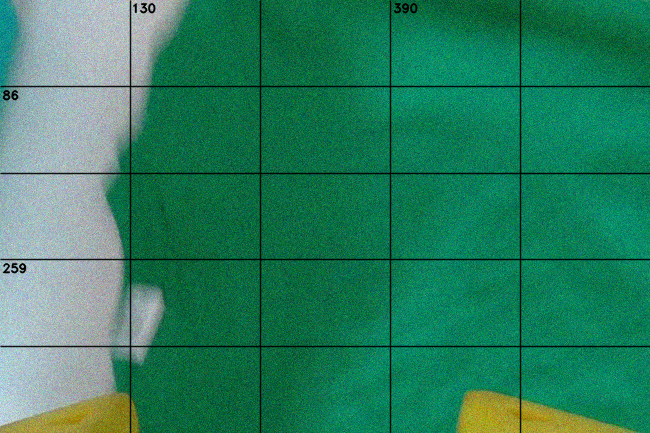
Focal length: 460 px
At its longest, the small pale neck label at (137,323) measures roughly 0.038 meters.
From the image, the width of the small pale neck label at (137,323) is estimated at 0.022 meters.
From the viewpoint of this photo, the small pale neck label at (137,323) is 0.225 meters away.
